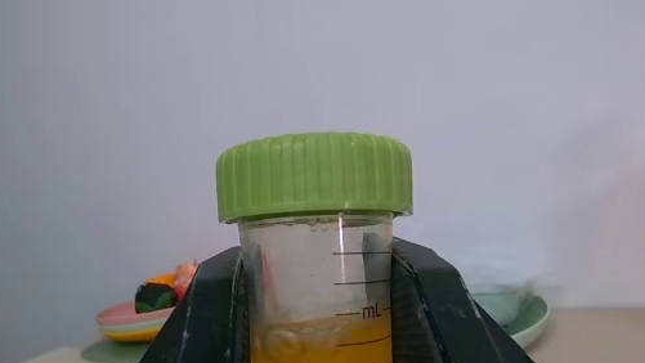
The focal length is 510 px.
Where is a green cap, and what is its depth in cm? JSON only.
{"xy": [318, 171], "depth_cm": 7.9}
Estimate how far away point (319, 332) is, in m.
0.082
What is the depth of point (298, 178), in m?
0.079
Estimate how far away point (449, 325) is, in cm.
7.0
